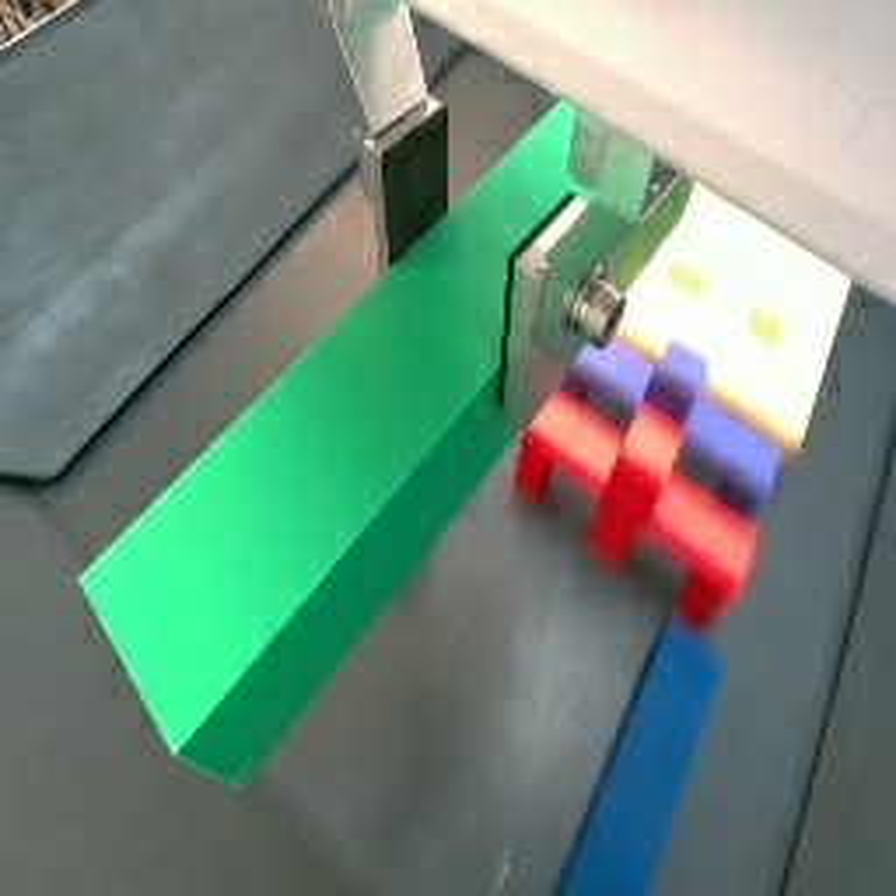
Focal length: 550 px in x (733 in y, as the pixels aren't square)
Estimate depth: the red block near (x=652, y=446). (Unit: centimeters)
Around 33.4cm.
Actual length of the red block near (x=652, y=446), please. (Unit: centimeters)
It's about 10.1cm long.
